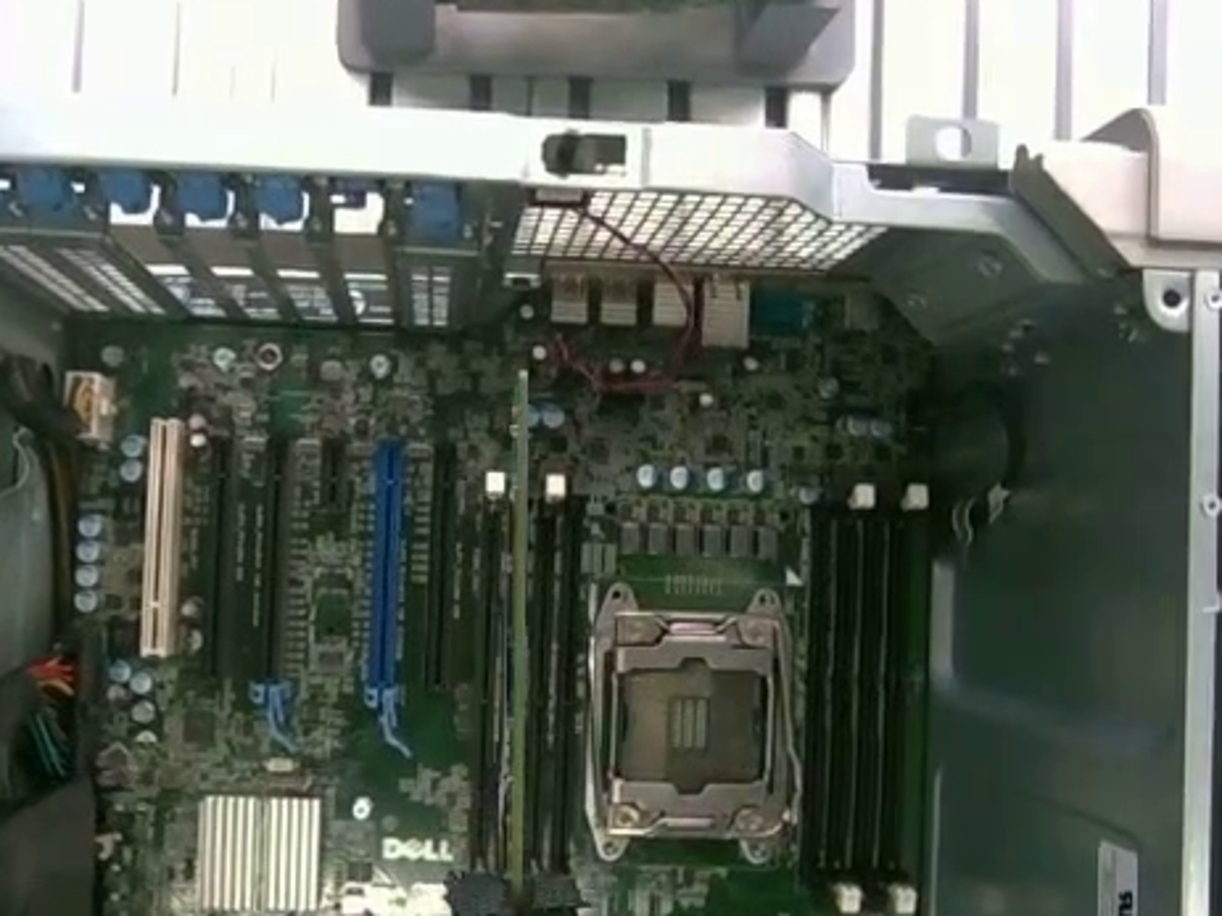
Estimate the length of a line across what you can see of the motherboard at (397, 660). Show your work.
True size ≈ 30.4 cm
Endpoints: (103, 668), (918, 646)
Apparent size = √((918 - 103)² + (668 - 646)²) = 815 px
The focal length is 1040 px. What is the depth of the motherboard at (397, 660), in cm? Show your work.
Depth = focal length × true size / apparent size = 1040 × 30.4 / 815 = 38.8 cm
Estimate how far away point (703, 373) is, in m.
0.395
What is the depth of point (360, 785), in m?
0.386
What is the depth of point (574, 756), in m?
0.388
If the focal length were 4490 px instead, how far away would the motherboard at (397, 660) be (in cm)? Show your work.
Depth = focal length × true size / apparent size = 4490 × 30.4 / 815 = 167.5 cm
